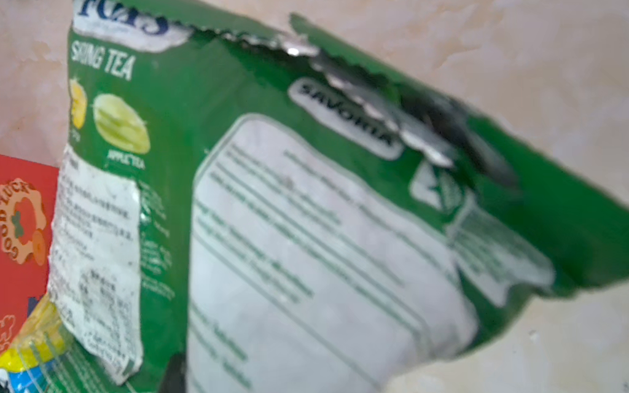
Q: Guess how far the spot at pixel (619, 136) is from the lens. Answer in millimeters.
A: 266 mm
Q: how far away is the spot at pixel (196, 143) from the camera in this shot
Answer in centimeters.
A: 8.6 cm
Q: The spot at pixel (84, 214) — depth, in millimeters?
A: 105 mm
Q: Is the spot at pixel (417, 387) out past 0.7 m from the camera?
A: no
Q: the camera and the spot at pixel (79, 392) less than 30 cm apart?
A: yes
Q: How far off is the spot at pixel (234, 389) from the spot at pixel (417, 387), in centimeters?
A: 20.9 cm
